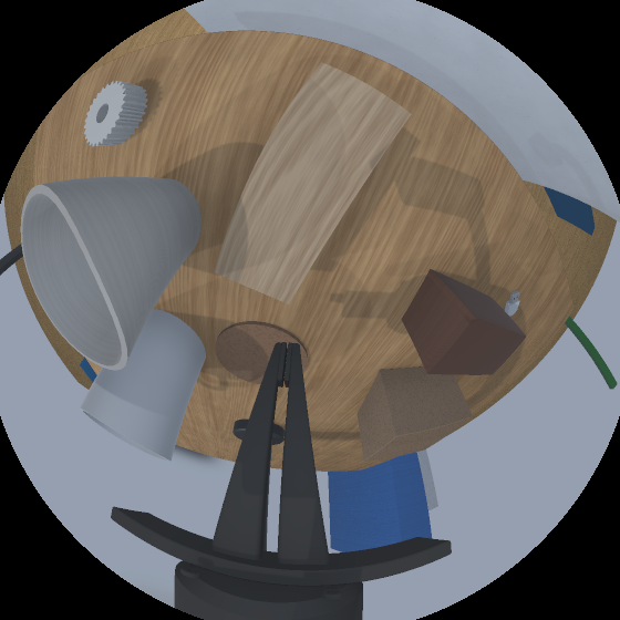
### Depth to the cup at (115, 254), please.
roughly 0.039 m

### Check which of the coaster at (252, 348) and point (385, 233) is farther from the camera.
the coaster at (252, 348)

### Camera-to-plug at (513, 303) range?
roughly 0.141 m

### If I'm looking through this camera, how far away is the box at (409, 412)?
roughly 0.158 m

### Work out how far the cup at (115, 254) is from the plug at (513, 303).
roughly 0.293 m

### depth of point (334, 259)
roughly 0.128 m

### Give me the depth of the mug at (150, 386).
roughly 0.105 m

